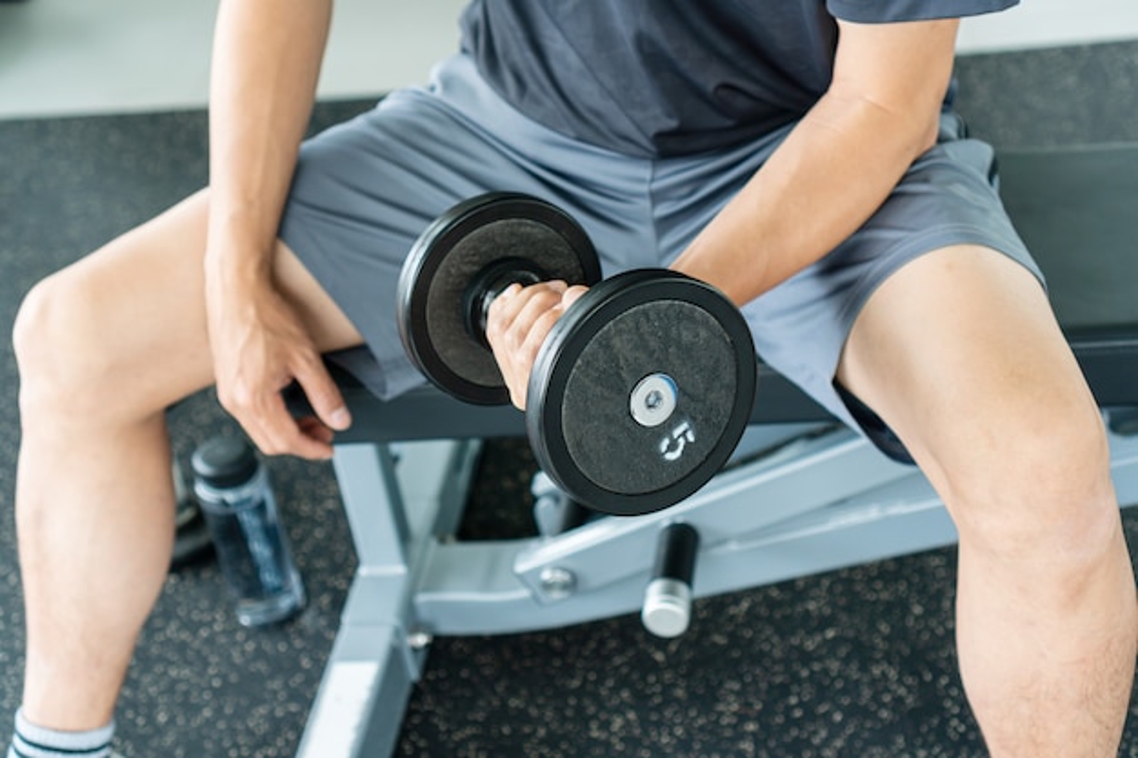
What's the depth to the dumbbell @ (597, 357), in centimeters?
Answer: 138.4 cm
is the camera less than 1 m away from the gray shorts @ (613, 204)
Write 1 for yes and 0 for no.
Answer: 0
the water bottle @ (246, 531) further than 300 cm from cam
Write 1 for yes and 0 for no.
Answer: 0
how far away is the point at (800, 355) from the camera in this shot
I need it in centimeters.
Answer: 164.0 cm
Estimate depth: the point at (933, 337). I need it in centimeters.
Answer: 150.5 cm
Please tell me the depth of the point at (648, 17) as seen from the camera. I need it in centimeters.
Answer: 166.5 cm
